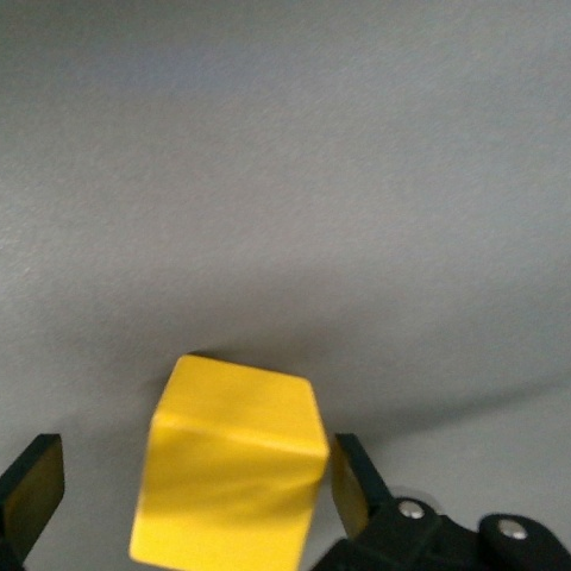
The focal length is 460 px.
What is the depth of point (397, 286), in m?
0.163
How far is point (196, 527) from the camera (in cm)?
12.2
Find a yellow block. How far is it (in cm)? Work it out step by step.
Position in the image: (237, 451)
Opposite edges: (146, 454), (316, 488)
Span in pixels = sqrt((316 - 146)^2 + (488 - 454)^2) = 173 px
Physical span ≈ 4.5 cm
Depth = focal length * physical span / span in pixels = 460 * 4.5 / 173 = 12.0 cm
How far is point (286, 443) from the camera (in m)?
0.116
